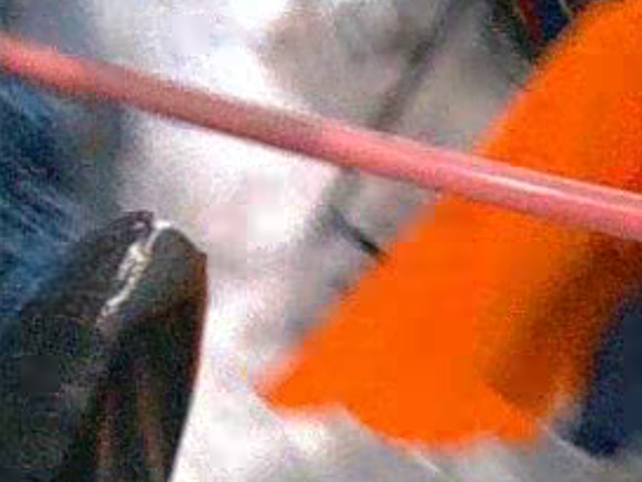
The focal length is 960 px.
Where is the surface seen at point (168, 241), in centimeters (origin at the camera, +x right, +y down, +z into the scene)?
(-1.5, 0.0, 9.3)

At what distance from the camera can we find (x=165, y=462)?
90mm

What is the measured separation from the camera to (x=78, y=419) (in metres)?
0.066

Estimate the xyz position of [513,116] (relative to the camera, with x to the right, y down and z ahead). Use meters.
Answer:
(0.120, -0.077, 0.576)

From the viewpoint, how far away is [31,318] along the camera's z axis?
7.6cm

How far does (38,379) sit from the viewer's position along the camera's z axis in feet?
0.226

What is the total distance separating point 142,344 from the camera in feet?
0.259

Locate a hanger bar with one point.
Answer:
(633, 210)

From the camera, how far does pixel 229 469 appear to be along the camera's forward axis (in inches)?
38.78

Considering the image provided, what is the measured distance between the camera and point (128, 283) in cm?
8.2

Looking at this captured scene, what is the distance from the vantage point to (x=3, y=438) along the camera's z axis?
6.4cm
